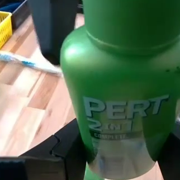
From the lens, the green bottle at (133, 74) is about 4.7 cm away.
Relative to the camera, the spot at pixel (55, 122) sits at a depth of 33.9 cm.
Taking depth into account, the spot at pixel (25, 50) and the green bottle at (133, 74) are 47.2 cm apart.
As the crow flies, the spot at pixel (153, 170) to the spot at pixel (55, 122) is 18.8 cm.
Between the spot at pixel (34, 131) and the spot at pixel (4, 1), the distance is 47.2 cm.
Of the spot at pixel (25, 50) and the spot at pixel (76, 78), nearest the camera position is the spot at pixel (76, 78).
